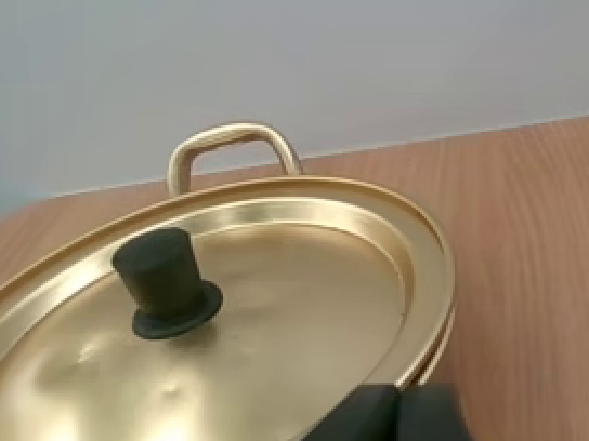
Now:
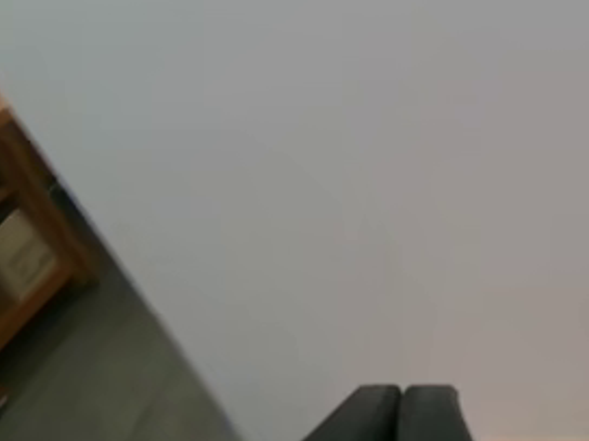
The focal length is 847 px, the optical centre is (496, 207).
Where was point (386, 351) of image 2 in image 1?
out of view
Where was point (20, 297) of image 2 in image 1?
out of view
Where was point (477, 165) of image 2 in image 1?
out of view
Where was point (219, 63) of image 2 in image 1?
out of view
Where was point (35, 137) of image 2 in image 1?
out of view
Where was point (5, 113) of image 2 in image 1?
out of view
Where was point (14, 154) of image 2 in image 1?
out of view
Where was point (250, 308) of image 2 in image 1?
out of view
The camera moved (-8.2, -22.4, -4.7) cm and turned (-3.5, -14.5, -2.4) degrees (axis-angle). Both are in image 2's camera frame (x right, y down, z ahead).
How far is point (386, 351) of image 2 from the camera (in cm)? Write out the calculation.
Same point in image 1: out of view, so can't triangulate
Depth by eye ≈ 57.2 cm
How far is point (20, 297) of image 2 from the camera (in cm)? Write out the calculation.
Same point in image 1: out of view, so can't triangulate
Depth by eye ≈ 234.3 cm
